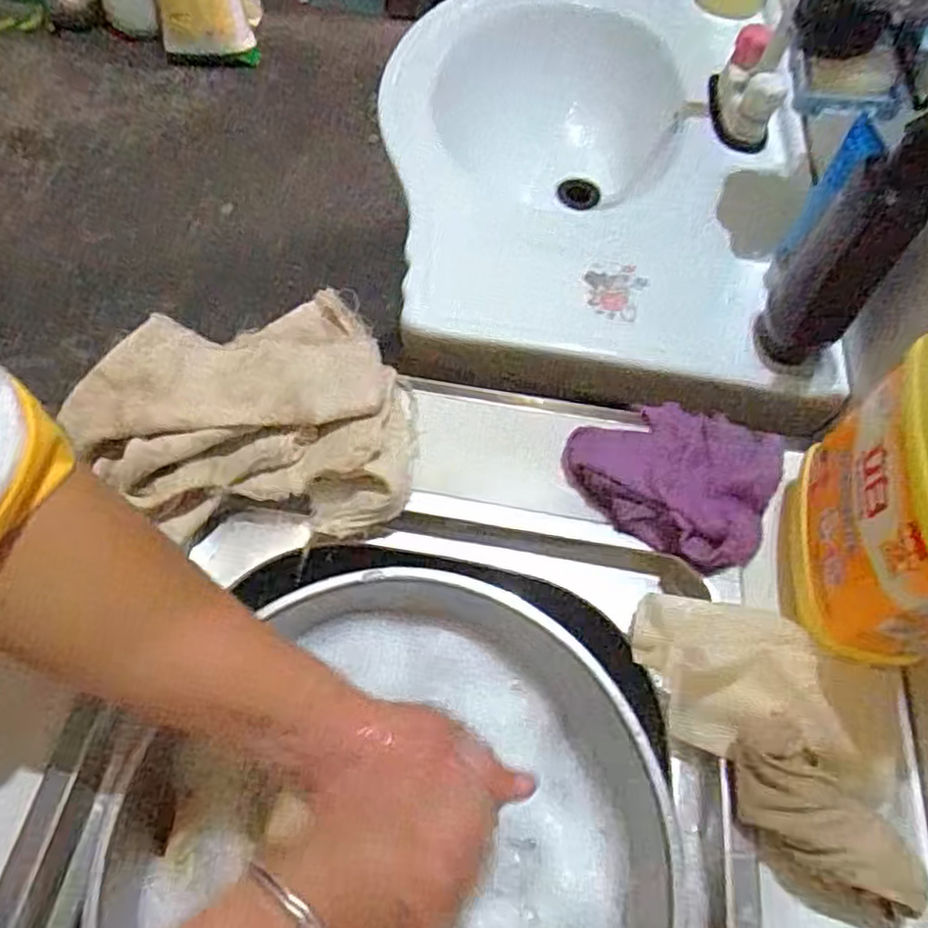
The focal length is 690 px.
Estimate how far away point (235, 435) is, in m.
0.46
